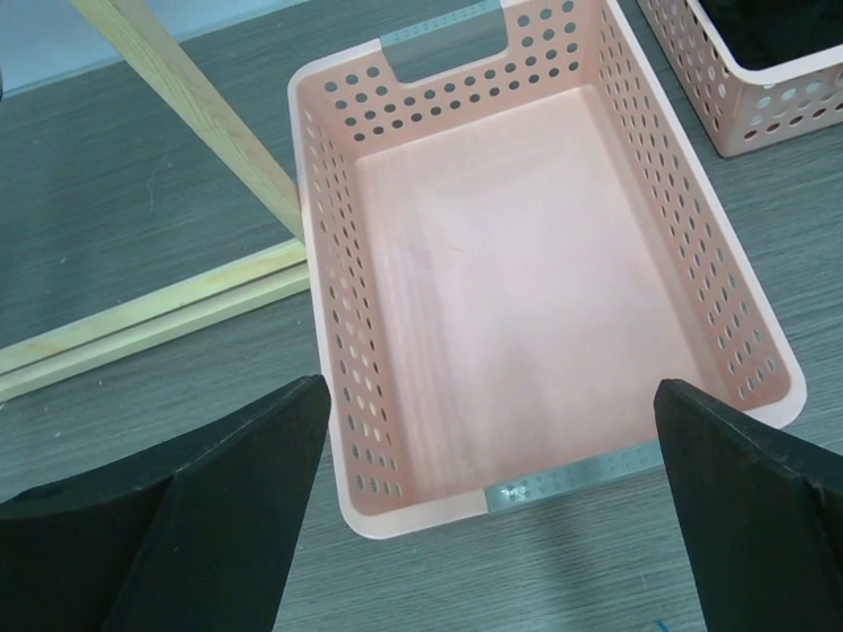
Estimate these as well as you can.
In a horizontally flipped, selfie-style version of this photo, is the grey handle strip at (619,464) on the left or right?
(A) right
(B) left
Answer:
B
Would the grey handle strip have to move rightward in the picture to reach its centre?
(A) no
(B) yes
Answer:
A
